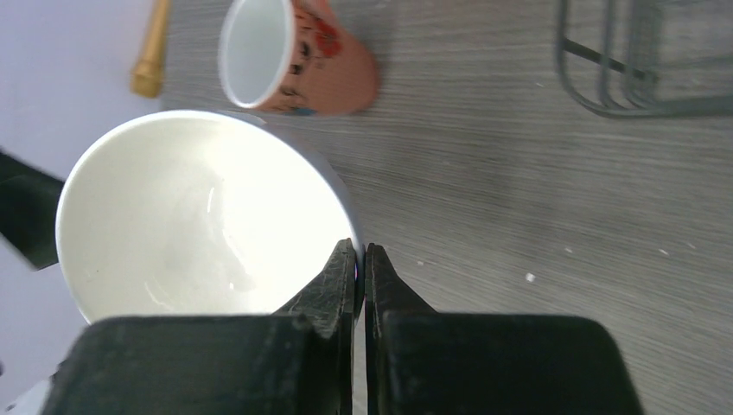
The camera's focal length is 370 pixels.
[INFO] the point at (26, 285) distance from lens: 58 cm
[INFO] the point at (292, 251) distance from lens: 17 cm
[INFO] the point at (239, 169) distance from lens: 16 cm
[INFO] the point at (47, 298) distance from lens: 60 cm
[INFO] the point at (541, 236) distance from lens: 23 cm
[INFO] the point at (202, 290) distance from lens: 18 cm
